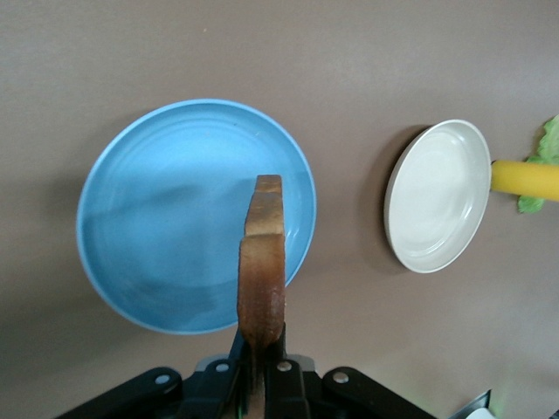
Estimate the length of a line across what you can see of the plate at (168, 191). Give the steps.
Real size ~ 19.7 cm
Opposite edges: (95, 289), (294, 140)
Size in pixels = sqrt((294 - 95)**2 + (289 - 140)**2) = 249 px
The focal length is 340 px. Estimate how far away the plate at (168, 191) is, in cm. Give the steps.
Depth = focal length * real size / size in pixels = 340 * 19.7 / 249 = 26.9 cm
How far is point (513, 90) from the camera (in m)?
0.491
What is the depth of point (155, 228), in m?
0.275
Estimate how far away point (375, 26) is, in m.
0.344
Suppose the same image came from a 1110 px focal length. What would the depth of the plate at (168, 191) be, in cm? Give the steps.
Depth = focal length * real size / size in pixels = 1110 * 19.7 / 249 = 87.8 cm
